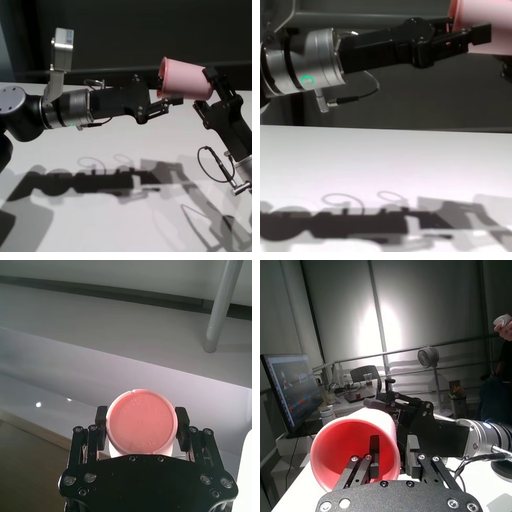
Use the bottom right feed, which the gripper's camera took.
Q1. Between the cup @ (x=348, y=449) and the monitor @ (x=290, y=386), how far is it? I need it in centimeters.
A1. Approximately 92.9 cm.

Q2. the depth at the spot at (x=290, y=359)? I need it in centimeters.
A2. Approximately 112.1 cm.

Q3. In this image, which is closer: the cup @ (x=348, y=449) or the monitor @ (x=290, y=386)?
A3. The cup.

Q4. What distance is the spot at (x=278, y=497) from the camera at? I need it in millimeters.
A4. Approximately 1324 mm.

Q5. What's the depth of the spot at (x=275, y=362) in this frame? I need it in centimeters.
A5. Approximately 94.3 cm.

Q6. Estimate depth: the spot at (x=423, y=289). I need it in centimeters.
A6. Approximately 293.3 cm.

